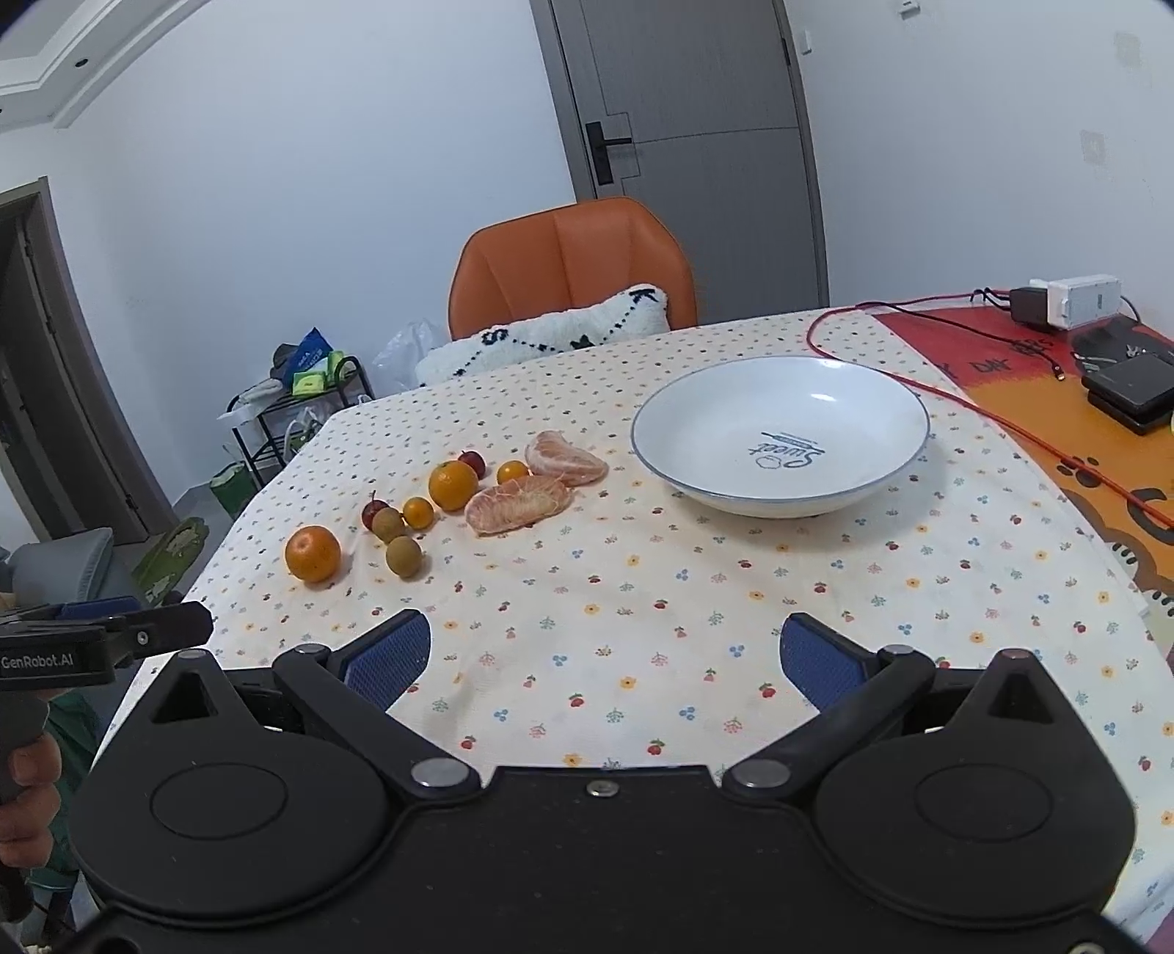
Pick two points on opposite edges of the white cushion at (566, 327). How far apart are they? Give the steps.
Real size ≈ 47.1 cm
Endpoints: (421, 359), (666, 305)
Apparent size = √((666 − 421)² + (359 − 305)²) = 251 px
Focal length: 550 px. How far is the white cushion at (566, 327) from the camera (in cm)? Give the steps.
Distance = focal length × real size / apparent size = 550 × 47.1 / 251 = 103.2 cm
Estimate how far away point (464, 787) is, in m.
0.054
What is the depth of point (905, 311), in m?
0.598
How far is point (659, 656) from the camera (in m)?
0.263
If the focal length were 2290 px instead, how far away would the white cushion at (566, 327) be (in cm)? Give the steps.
Distance = focal length × real size / apparent size = 2290 × 47.1 / 251 = 429.7 cm
